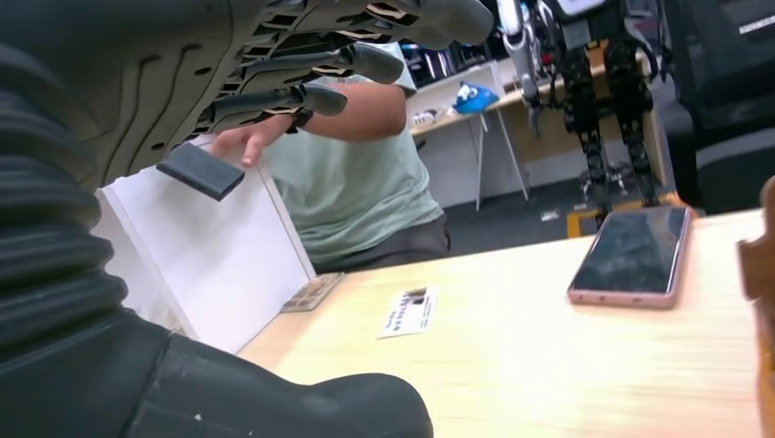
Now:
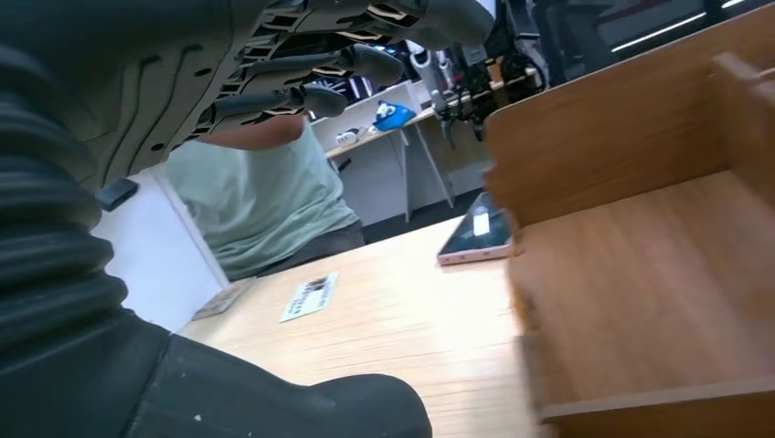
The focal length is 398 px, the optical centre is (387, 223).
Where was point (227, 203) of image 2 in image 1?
[312, 185]
